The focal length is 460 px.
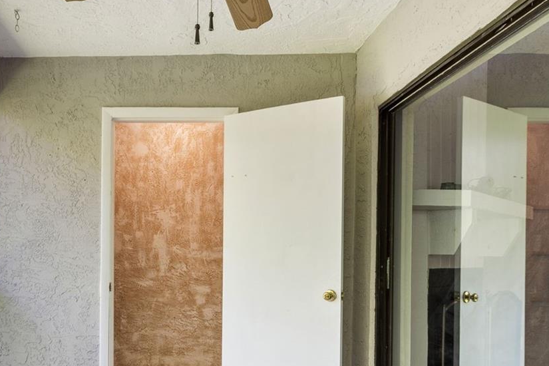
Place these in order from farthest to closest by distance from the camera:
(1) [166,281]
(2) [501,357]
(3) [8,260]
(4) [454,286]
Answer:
1. (1) [166,281]
2. (3) [8,260]
3. (4) [454,286]
4. (2) [501,357]

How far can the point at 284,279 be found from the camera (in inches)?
112

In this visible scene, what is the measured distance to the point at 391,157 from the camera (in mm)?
2975

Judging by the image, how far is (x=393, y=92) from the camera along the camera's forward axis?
281 cm

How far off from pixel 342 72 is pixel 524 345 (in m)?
2.05

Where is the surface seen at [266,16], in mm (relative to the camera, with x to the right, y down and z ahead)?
(-49, -607, 1837)

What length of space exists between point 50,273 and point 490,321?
2.43 meters

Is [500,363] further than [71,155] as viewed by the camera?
No

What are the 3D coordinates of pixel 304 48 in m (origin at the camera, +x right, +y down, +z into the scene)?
(0.15, -0.84, 3.21)

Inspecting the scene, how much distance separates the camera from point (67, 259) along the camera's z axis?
2.81 meters

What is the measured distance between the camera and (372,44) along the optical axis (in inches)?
122

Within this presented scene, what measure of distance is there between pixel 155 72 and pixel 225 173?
2.67 ft

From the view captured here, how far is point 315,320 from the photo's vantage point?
274cm

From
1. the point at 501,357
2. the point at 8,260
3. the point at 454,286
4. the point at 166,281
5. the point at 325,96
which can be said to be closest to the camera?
the point at 501,357

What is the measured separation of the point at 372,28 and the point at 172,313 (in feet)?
9.15

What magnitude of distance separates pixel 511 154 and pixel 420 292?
93cm

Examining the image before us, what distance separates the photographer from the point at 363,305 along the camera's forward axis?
2994 millimetres

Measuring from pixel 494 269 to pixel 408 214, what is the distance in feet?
2.47

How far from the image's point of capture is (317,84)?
130 inches

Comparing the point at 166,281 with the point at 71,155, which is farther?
the point at 166,281

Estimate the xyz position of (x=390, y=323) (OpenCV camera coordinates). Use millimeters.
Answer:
(655, 832, 2833)

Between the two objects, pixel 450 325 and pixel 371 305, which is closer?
pixel 450 325

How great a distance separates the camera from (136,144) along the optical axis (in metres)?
4.21
